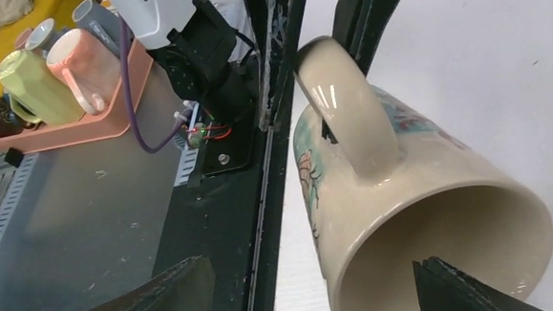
1. If a cloth were dragged sideways across the view toward the right, which would be the final one it met, the handle at (342, 98) or the mug at (81, 61)?
the handle
2. True or false: from the camera, it is false that the mug at (81, 61) is right of the handle at (342, 98)?
true
3. For the sentence 'the handle at (342, 98) is ___ than the mug at (81, 61)', which word would give a correct statement, smaller or bigger?
smaller
